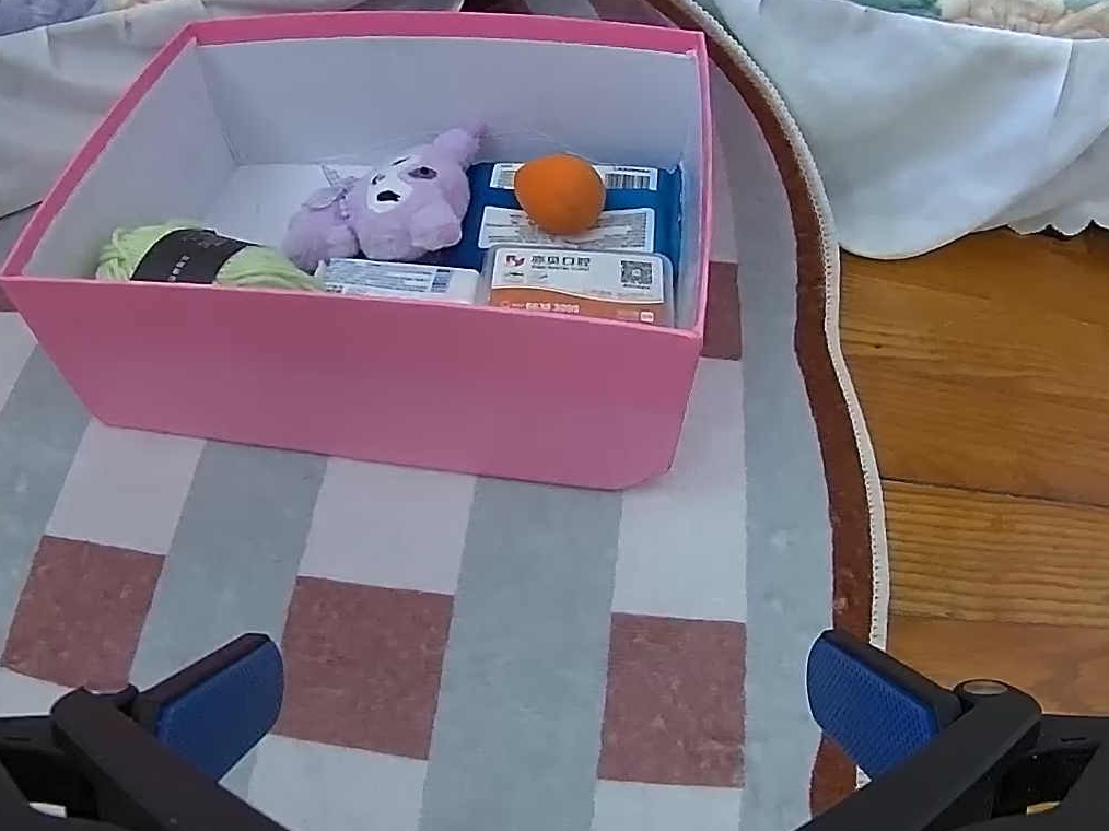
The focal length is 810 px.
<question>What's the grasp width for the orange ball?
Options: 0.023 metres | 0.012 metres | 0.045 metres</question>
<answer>0.045 metres</answer>
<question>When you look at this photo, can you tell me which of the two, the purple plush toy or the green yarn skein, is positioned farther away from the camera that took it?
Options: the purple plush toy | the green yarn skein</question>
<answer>the purple plush toy</answer>
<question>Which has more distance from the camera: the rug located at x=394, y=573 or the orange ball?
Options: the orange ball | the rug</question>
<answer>the orange ball</answer>
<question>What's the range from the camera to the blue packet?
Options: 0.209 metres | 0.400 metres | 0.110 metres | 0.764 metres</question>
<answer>0.400 metres</answer>
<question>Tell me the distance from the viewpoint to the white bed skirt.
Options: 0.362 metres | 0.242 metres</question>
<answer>0.362 metres</answer>
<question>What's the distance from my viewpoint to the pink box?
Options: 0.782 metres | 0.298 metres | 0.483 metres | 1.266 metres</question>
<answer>0.298 metres</answer>
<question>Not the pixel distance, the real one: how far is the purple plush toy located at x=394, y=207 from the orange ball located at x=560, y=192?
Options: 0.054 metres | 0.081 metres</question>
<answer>0.081 metres</answer>
